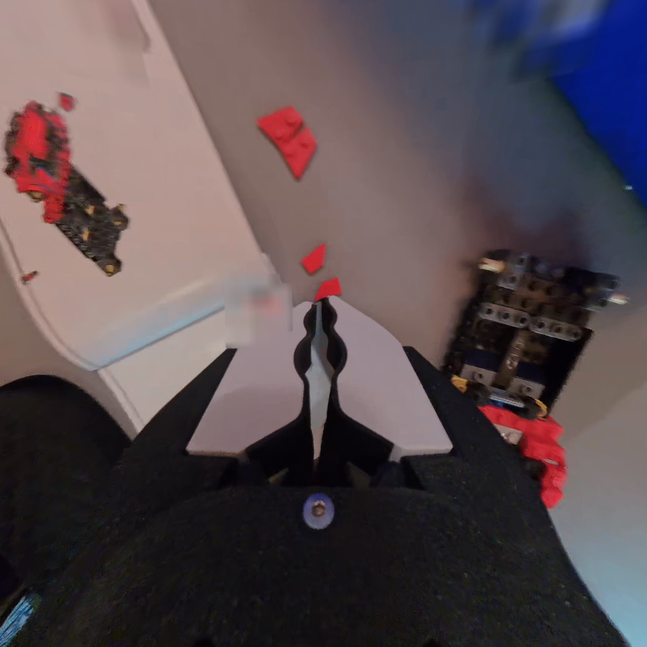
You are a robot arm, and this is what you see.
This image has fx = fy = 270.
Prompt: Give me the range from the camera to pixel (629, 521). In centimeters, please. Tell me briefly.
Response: 15.4 cm from the camera.

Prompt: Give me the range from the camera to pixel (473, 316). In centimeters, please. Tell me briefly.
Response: 13.1 cm from the camera.

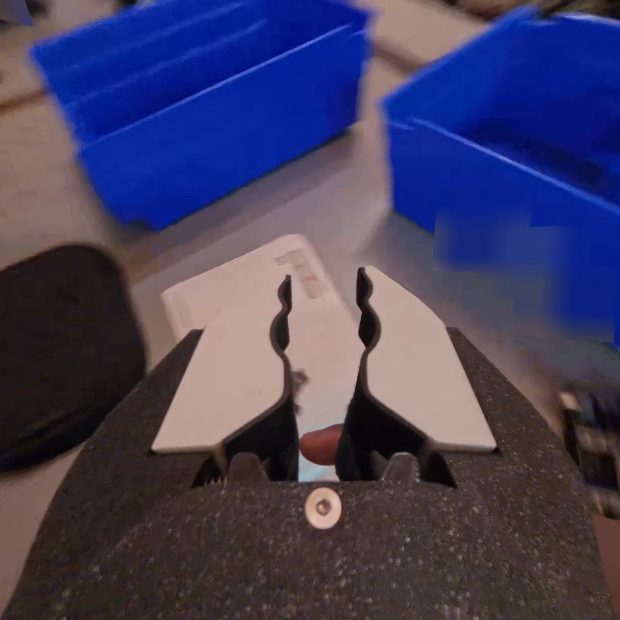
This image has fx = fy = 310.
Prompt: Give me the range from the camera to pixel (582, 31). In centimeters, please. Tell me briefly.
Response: 24.0 cm from the camera.

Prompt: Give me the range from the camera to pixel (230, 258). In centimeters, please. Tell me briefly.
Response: 29.2 cm from the camera.

